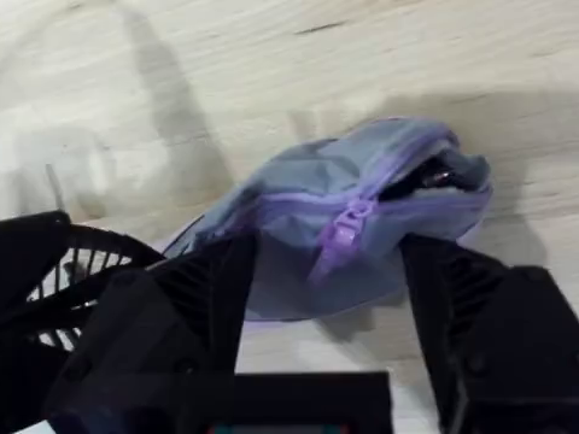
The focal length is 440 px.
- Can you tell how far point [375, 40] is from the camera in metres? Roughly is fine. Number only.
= 0.26
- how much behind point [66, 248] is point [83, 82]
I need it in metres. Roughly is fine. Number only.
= 0.10
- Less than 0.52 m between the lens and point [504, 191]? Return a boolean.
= true
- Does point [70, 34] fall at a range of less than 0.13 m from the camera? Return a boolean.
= false
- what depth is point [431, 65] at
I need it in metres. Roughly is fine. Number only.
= 0.25
